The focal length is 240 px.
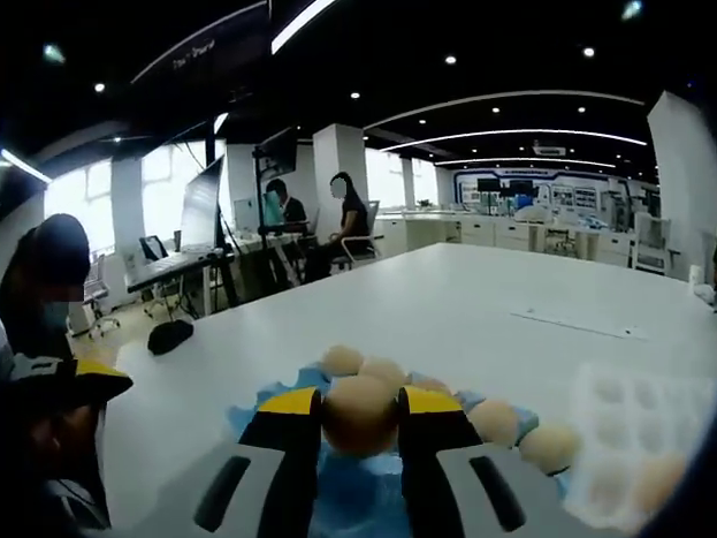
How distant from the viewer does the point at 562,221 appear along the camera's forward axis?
2.041 m

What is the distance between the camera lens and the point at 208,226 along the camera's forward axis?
0.536 metres

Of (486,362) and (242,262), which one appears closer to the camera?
(486,362)

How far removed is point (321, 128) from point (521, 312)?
5.324 m

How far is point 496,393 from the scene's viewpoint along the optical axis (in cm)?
19.6

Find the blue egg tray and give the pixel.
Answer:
(367, 498)

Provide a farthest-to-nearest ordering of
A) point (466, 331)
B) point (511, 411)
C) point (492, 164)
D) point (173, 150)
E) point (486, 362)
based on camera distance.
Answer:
point (492, 164)
point (173, 150)
point (466, 331)
point (486, 362)
point (511, 411)

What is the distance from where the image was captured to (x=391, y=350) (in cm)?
30.4

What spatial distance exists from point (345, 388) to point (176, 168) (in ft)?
16.198

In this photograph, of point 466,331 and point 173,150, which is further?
point 173,150

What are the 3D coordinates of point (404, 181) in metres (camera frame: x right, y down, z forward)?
(1.219, -2.335, 6.112)

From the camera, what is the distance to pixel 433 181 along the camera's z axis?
602.6 cm

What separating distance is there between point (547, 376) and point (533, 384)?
2.5 centimetres

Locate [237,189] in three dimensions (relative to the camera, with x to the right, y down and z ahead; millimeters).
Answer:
(-2363, -1572, 4175)

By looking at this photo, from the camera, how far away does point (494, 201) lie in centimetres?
497.0

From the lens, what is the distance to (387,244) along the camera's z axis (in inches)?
137.80

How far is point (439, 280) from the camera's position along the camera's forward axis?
566 millimetres

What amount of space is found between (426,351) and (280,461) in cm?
26.7
